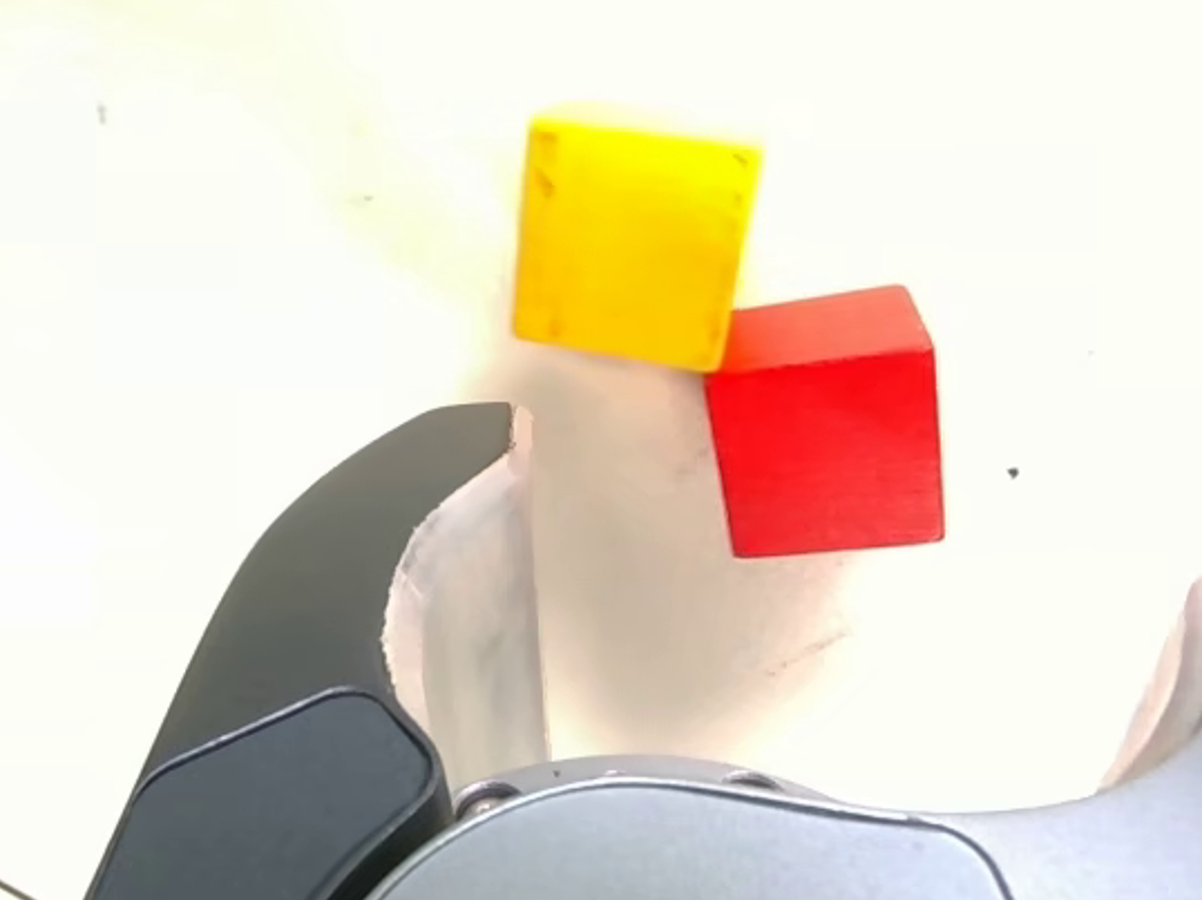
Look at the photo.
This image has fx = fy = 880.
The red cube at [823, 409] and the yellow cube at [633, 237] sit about 2 inches from each other.
